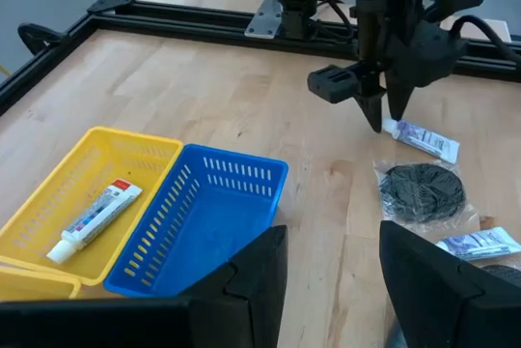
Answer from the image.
Query: Moving the yellow tray at <114, 154> the least distance sideways to touch a side border, which border, right or left, would it touch?
Result: left
Query: Which way should the wrist camera pan, left or right, to bring the yellow tray at <114, 154> to the middle of the image?
Result: left
